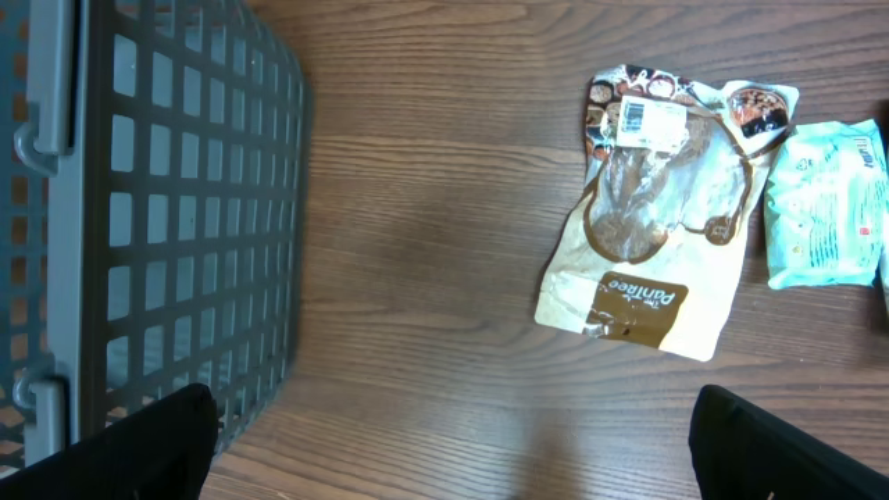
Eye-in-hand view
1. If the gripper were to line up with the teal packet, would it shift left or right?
Right
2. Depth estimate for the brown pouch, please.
0.364 meters
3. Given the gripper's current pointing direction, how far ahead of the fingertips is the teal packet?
0.248 meters
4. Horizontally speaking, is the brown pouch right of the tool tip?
Yes
